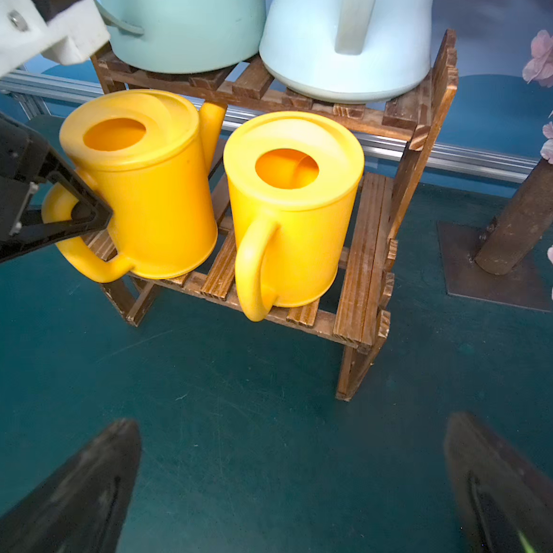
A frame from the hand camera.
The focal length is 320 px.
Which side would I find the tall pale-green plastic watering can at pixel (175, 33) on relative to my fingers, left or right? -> left
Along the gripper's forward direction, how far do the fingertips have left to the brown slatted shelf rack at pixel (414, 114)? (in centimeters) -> 20.1 cm
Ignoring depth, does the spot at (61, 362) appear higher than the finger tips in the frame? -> yes
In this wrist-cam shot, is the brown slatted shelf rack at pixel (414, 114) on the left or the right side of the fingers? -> right
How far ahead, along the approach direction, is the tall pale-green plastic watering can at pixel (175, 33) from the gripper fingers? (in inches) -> 8.7 in
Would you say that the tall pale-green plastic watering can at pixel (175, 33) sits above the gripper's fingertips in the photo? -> yes
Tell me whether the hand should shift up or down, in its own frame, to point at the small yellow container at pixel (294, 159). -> up
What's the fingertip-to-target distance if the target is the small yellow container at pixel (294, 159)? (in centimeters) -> 17.3 cm
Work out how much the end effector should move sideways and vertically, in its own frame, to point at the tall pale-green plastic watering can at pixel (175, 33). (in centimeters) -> left: 8.4 cm, then up: 12.4 cm
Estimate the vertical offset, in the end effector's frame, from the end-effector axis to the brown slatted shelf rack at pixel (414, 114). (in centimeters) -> up: 7.3 cm
